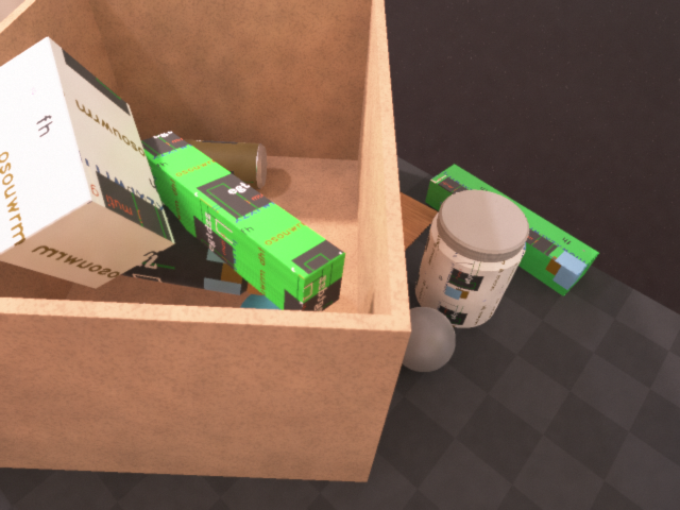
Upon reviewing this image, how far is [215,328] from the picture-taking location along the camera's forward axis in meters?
0.206

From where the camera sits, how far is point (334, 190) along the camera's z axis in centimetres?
58.4

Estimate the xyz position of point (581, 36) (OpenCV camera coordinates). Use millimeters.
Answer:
(371, -336, 735)

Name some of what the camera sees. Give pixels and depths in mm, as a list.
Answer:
- ball (428,340): 395 mm
- box (72,173): 259 mm
- jar (471,256): 389 mm

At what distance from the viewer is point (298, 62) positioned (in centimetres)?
52.4

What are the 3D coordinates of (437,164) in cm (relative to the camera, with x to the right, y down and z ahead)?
(21.9, -20.5, 107.7)

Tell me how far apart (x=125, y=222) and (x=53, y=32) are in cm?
26.5

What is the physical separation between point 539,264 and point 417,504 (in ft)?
0.885

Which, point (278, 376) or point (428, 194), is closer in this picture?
point (278, 376)

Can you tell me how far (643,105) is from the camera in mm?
730

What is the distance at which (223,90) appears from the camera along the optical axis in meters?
0.553

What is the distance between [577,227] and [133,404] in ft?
2.894

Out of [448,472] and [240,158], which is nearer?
[448,472]

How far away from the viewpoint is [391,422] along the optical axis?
1.319 ft

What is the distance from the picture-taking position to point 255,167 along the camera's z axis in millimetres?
541

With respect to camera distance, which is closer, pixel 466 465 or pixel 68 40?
pixel 466 465

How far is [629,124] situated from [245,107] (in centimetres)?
60.2

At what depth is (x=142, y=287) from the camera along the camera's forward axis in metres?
0.478
